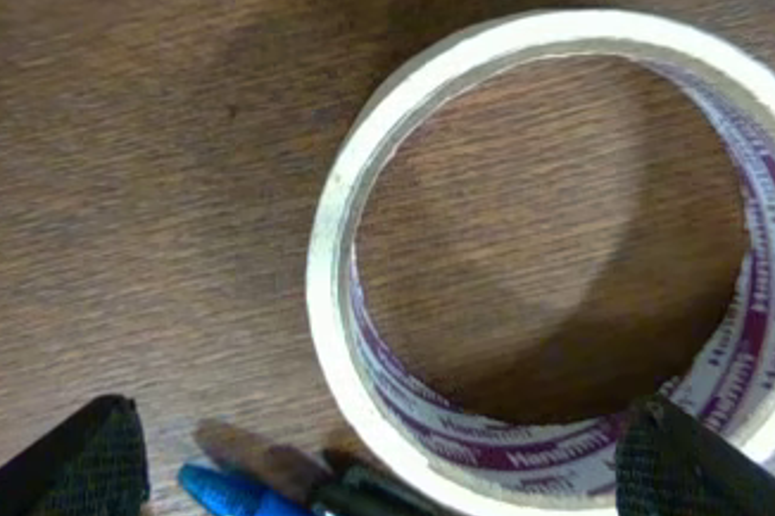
tool tip to the tape roll near (521,476): 5.6 cm
